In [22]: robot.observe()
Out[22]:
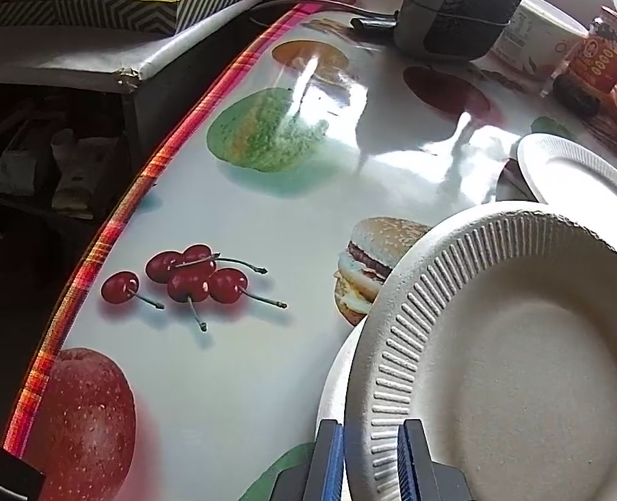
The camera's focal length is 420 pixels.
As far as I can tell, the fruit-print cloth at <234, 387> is 0.16 meters from the camera.
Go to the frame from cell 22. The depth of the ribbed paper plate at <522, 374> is 0.14 meters.
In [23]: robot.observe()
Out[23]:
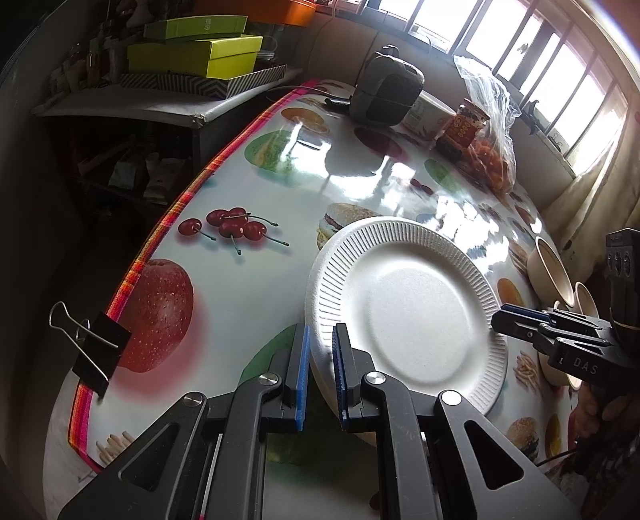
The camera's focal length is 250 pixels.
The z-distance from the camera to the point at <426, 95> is 0.40 meters.
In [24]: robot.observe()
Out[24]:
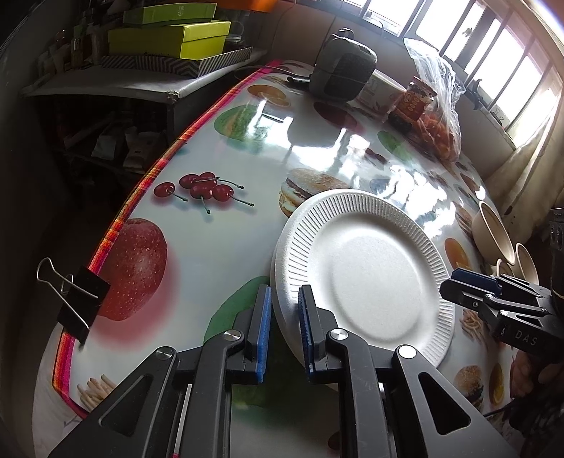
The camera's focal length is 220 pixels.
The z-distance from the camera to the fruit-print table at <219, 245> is 0.16 meters.
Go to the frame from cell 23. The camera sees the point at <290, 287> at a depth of 0.17 meters.
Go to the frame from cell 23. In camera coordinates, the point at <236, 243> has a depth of 0.17 meters.
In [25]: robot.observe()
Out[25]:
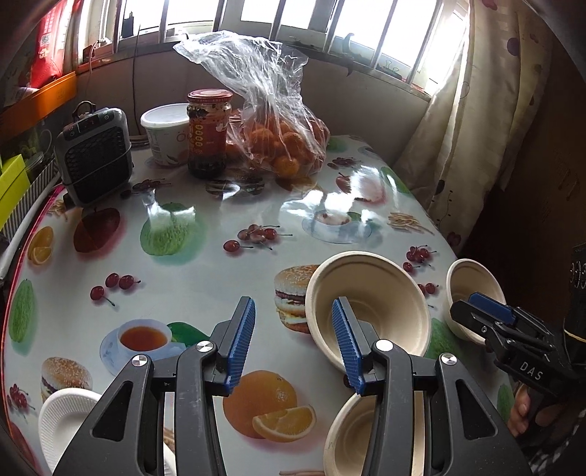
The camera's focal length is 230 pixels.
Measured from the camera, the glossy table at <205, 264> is 0.24 meters away.
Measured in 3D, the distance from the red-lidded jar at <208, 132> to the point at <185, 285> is 0.21 meters.
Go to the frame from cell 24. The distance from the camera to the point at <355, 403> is 0.04 meters.
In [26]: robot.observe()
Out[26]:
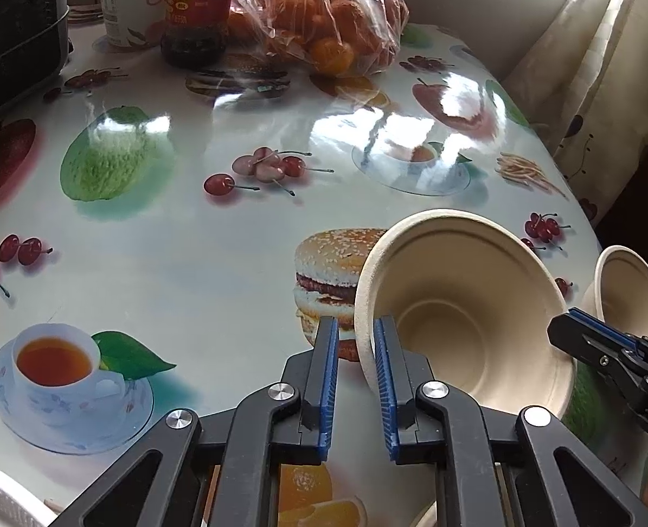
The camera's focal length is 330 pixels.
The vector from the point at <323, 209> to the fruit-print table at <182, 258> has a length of 0.09 meters.
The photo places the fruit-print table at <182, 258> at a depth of 0.17 meters.
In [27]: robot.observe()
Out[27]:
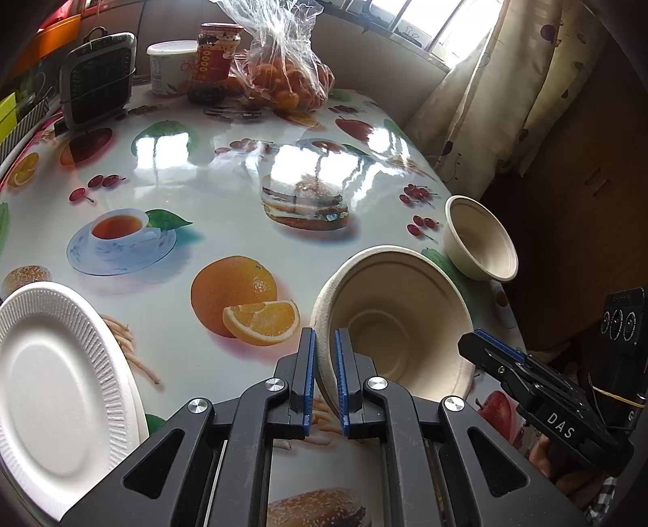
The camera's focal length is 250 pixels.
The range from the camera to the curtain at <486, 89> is 0.36 meters.
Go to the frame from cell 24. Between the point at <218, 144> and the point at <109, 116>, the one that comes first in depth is the point at <218, 144>.
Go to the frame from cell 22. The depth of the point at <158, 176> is 0.23 meters.
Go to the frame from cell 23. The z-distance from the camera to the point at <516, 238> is 0.35 meters.
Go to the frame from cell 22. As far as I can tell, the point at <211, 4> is 0.38 meters from the camera.
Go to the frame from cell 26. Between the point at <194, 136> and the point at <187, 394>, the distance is 0.17 meters.
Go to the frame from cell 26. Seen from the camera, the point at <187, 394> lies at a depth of 0.14 meters.
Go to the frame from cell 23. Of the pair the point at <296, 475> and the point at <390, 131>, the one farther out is the point at <390, 131>.
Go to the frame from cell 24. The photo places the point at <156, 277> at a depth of 0.13 meters.
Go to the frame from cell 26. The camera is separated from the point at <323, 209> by 0.21 meters.
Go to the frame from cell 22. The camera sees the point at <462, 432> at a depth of 0.13 meters.
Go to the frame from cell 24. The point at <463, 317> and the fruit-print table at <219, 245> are 0.28 meters apart.
